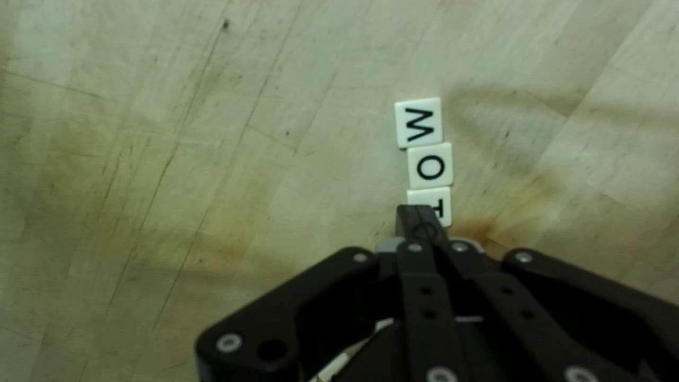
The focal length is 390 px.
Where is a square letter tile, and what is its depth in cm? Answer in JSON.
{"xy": [418, 112], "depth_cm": 15.9}
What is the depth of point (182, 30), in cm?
15.1
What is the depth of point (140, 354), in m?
0.200
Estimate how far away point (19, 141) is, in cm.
16.4
